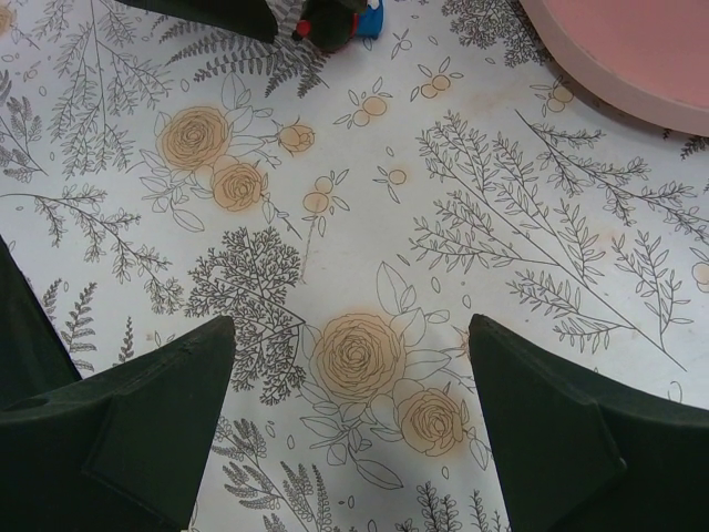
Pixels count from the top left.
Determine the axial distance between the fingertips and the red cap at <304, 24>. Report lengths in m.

0.151

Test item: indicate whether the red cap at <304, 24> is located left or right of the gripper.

left

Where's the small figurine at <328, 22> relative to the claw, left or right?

left

